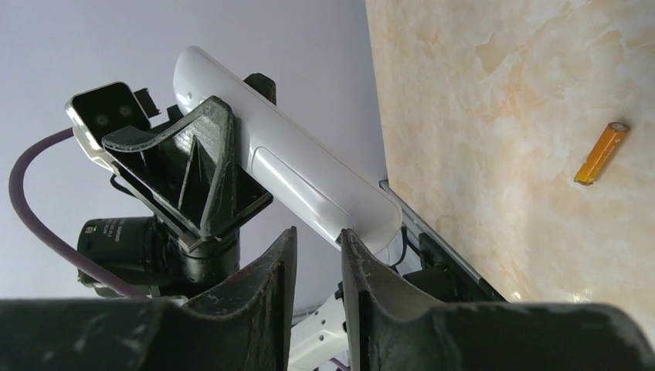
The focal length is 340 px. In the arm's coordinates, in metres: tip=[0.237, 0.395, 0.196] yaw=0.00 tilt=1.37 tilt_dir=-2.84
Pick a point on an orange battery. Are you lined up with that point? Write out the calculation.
Orange battery: pixel (612, 137)
Spot straight below the gripper: (379, 221)
Offset right in the image ≈ -0.023 m (measured in the arm's xy plane; from this camera angle, the point appears right of the landing spot)
Offset up in the image ≈ -0.012 m (measured in the arm's xy plane; from this camera angle, the point appears above the landing spot)
Image right, in the arm's axes = (cos(yaw), sin(yaw)) = (cos(0.00), sin(0.00)) = (1.000, 0.000)
Image up, in the arm's axes = (-sin(yaw), cos(yaw)) = (0.000, 1.000)
Move = offset right · image right + offset up · image up = -0.023 · (1.000, 0.000) + (-0.012) · (0.000, 1.000) = (-0.023, -0.012) m
Target = tip + move = (0.237, 0.395) + (-0.023, -0.012) = (0.214, 0.383) m
Length of the move = √((-0.023)² + (-0.012)²) = 0.026 m
Lined up (within 0.02 m)? 0.026 ≥ 0.02, so no
